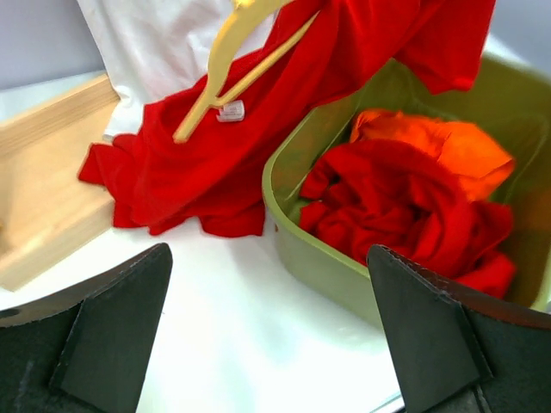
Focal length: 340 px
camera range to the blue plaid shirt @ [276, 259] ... No blue plaid shirt visible.
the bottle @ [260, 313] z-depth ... Not in this picture.
